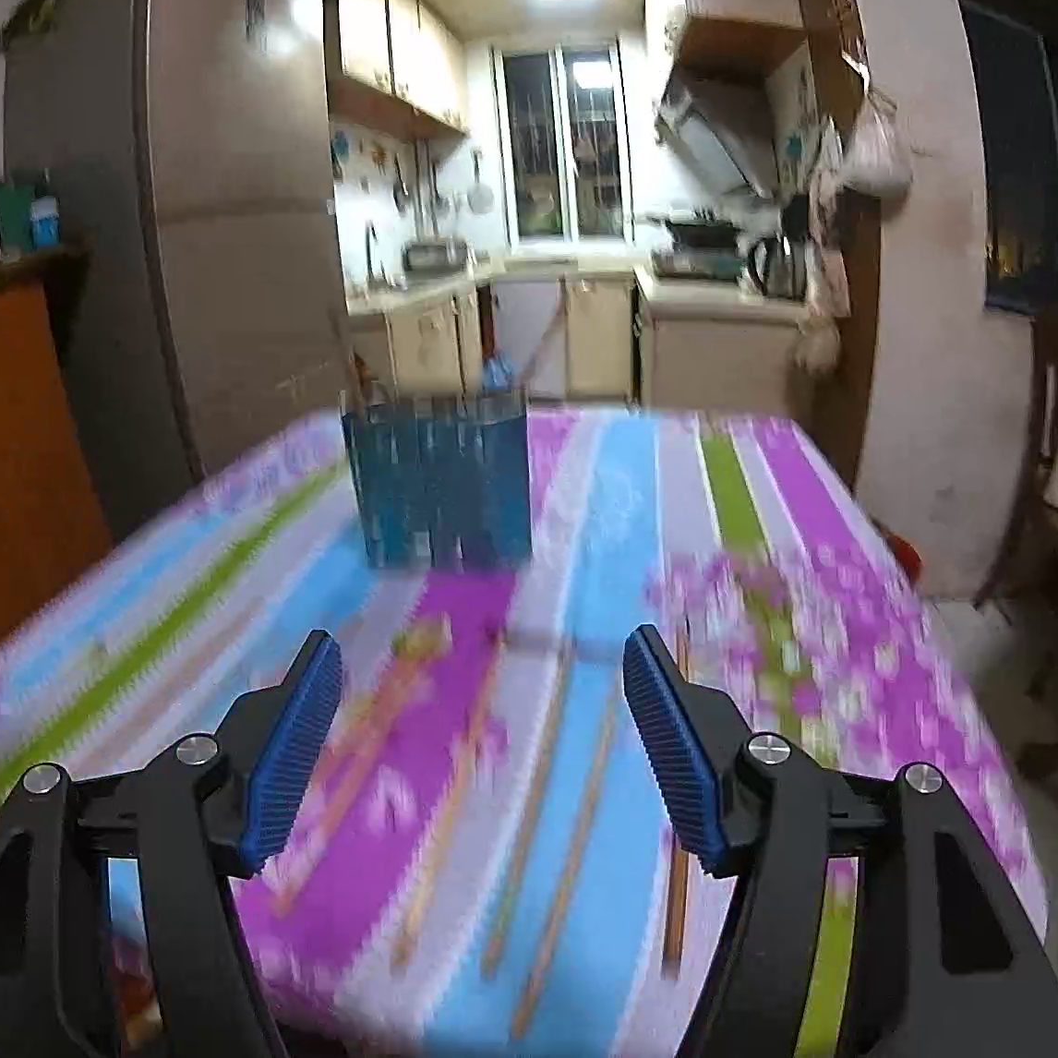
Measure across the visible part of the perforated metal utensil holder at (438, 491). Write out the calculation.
True size ≈ 14.1 cm
Edges: (354, 486), (528, 478)
Apparent size = √((528 − 354)² + (486 − 478)²) = 174 px
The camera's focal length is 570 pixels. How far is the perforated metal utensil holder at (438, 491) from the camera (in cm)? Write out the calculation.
Distance = focal length × true size / apparent size = 570 × 14.1 / 174 = 46.2 cm
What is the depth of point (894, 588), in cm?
36.9
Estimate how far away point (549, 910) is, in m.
0.201
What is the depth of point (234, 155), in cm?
86.4
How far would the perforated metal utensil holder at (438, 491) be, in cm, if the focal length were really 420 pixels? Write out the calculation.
Distance = focal length × true size / apparent size = 420 × 14.1 / 174 = 34.0 cm
